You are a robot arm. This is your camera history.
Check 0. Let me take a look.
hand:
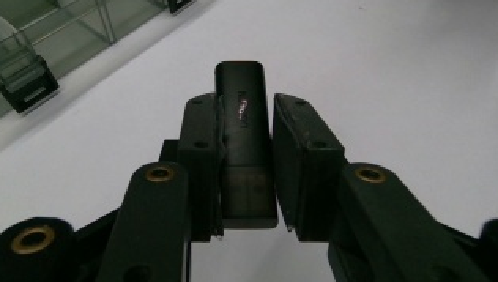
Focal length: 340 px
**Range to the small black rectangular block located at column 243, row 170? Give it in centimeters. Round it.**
9

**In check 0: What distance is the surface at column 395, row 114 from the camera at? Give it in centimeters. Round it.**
19

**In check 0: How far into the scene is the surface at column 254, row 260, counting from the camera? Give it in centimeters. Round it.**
15

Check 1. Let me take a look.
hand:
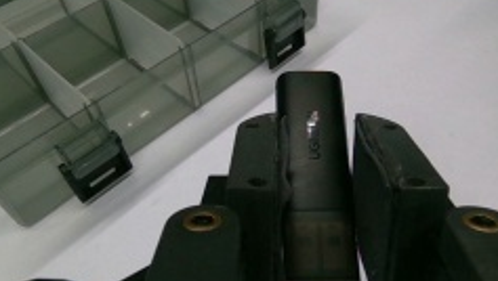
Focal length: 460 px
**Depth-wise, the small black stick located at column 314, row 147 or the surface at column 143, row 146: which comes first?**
small black stick located at column 314, row 147

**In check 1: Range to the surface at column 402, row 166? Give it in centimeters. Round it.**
8

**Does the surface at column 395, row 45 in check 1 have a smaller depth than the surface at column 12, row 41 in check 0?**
No

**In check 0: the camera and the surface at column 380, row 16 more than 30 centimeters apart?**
No

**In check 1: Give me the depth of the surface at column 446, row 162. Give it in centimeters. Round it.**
20

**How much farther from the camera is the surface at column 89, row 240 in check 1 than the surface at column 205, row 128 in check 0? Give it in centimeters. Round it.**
11

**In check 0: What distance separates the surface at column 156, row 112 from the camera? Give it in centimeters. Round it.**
19

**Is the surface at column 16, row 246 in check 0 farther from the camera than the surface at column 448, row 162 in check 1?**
No

